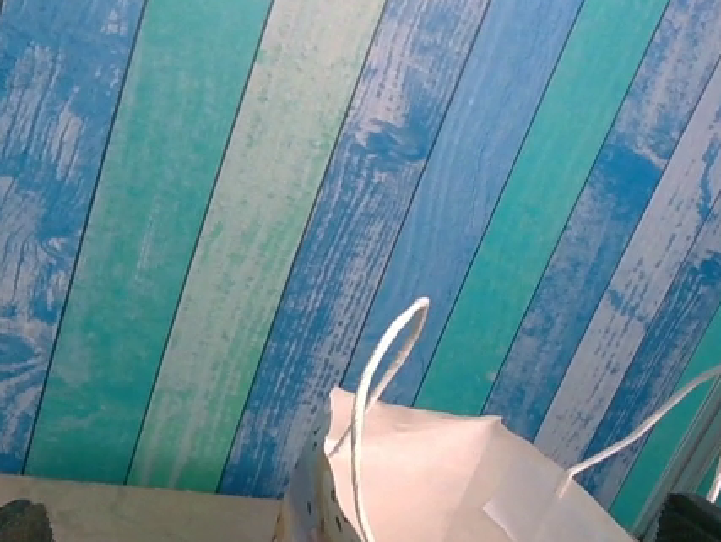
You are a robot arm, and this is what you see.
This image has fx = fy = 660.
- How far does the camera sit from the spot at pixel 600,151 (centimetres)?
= 72
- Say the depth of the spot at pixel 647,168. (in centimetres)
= 75
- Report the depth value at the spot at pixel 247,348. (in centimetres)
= 65
